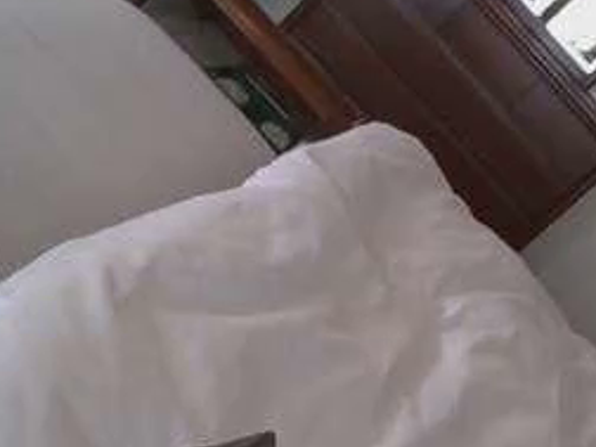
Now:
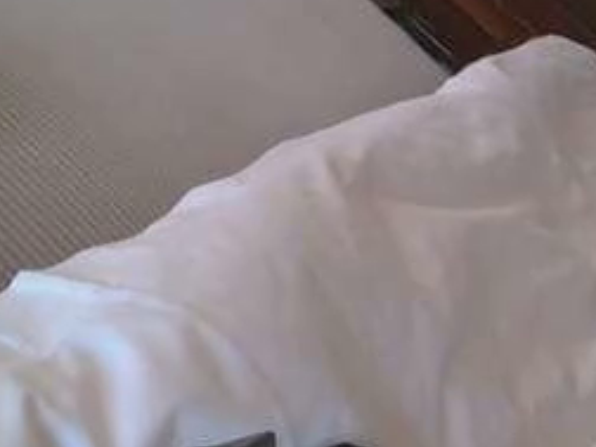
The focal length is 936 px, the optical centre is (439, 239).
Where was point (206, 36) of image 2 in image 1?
[13, 103]
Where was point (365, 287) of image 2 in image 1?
[122, 409]
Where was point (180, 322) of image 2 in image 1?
out of view
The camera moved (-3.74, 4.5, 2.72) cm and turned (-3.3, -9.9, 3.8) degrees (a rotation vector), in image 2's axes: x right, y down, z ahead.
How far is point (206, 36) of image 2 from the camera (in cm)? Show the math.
Match in image 1: (13, 103)
Lens distortion: small
Corrected for the turn = (13, 103) rotated by (3.3, 9.9, -3.8) degrees = (184, 79)
Shift in y = 79 - 36 = 43 px
Pixels from centre = 79 - 239 = -160 px
Depth = (focal length * move down - pixels from centre * move ahead) / shift = (936 * 4.5 - (-160) * 2.72) / 43 = (4212 - (-435.2)) / 43 = 4647.2 / 43 = 108.1 cm
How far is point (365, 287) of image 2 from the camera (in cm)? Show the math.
Match in image 1: (122, 409)
Lens distortion: small
Corrected for the turn = (122, 409) rotated by (3.3, 9.9, -3.8) degrees = (305, 362)
Shift in y = 362 - 287 = 75 px
Pixels from centre = 362 - 239 = 123 px
Depth = (focal length * move down - pixels from centre * move ahead) / shift = (936 * 4.5 - 123 * 2.72) / 75 = (4212 - 334.56) / 75 = 3877.44 / 75 = 51.7 cm
